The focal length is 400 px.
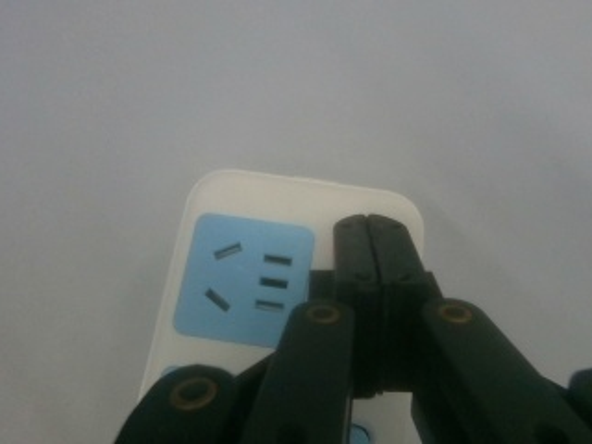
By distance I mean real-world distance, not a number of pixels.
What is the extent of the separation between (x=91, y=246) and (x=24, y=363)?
0.141ft

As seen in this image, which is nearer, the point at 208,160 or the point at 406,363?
the point at 406,363

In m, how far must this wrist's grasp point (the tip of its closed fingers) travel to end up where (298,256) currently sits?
0.019

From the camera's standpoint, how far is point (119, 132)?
0.162 metres

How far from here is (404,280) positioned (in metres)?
0.078

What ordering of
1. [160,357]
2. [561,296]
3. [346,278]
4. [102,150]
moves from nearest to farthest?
[346,278] → [160,357] → [561,296] → [102,150]

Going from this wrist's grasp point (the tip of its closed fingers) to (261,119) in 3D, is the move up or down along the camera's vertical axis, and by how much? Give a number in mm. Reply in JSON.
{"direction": "up", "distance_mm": 47}

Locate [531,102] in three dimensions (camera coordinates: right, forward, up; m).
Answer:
(0.097, 0.157, 0.049)

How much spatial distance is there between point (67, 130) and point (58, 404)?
0.099 metres

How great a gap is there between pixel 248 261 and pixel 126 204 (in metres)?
0.064

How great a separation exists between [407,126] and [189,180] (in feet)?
0.286

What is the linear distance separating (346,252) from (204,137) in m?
0.095

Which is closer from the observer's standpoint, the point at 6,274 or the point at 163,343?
the point at 163,343

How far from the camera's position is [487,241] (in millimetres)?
143

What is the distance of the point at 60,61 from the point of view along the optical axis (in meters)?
0.171

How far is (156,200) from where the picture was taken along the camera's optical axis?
0.154 meters

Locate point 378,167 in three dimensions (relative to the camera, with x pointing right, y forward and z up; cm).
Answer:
(3.2, 15.3, 2.1)

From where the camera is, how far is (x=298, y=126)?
0.522 feet

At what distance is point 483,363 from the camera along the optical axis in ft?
0.185

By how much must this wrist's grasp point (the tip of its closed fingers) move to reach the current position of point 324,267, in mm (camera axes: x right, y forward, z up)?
(-10, 2, -6)

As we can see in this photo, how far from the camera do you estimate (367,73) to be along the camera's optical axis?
0.164m

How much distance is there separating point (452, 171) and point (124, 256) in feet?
0.412

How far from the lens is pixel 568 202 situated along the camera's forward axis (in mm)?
145

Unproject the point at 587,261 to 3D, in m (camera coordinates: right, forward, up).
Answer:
(0.108, 0.140, -0.015)

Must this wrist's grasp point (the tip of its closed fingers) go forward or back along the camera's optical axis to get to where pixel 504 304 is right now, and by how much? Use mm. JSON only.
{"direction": "forward", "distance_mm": 26}

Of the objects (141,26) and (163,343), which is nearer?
(163,343)

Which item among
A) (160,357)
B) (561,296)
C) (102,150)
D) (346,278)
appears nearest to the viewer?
(346,278)
